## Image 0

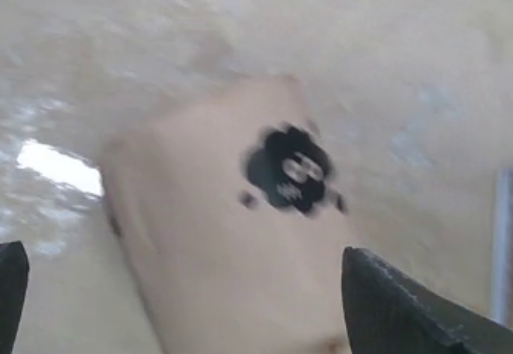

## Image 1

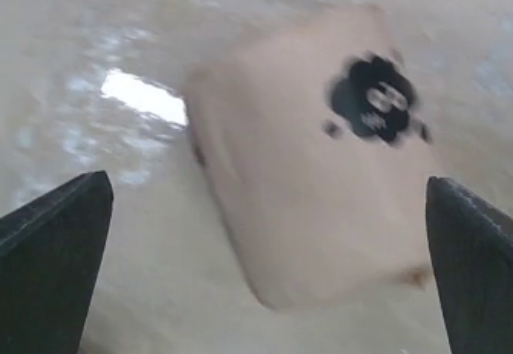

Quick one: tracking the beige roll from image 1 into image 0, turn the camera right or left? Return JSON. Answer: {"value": "left"}
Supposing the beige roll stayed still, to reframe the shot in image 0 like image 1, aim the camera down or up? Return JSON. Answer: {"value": "down"}
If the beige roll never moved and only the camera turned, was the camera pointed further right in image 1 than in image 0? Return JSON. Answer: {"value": "no"}
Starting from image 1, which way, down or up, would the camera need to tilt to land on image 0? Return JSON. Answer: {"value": "up"}
